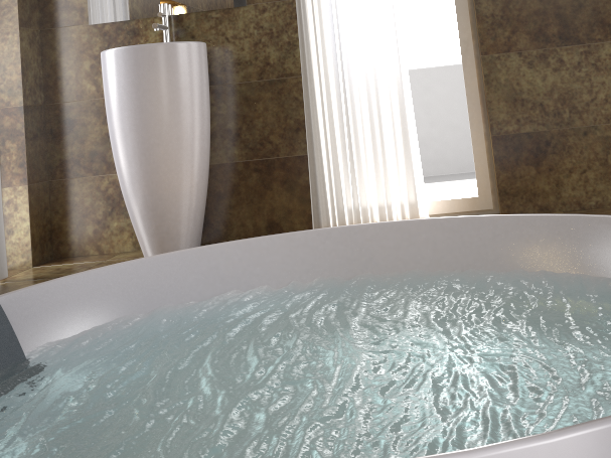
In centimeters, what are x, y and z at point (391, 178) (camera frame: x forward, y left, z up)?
(397, -38, 22)

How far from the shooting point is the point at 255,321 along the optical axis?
2.21 m

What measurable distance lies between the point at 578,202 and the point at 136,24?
2.18 m

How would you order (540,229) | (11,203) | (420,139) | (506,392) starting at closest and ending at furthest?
(506,392) → (540,229) → (11,203) → (420,139)

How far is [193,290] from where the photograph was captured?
252 centimetres

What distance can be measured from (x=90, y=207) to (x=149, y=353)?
2355 mm

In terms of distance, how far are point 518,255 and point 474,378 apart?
894mm

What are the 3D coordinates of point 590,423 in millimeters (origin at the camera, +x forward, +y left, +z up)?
(983, -299, -197)

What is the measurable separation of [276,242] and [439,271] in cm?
48

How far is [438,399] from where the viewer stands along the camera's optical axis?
1.53 m

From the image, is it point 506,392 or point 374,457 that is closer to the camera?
point 374,457

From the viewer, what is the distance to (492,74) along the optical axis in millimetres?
3823

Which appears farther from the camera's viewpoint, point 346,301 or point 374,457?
point 346,301

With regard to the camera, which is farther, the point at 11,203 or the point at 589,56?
the point at 11,203

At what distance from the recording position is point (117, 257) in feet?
13.5

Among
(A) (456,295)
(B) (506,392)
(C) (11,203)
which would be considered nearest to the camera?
(B) (506,392)

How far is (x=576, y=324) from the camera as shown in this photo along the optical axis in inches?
72.5

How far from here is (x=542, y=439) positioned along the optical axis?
97 cm

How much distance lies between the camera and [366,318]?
2095mm

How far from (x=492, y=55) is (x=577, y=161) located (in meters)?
0.59

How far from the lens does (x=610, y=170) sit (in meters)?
3.80

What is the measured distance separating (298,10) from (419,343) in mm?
2374

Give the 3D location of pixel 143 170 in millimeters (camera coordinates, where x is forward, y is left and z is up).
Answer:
(3731, 673, 243)
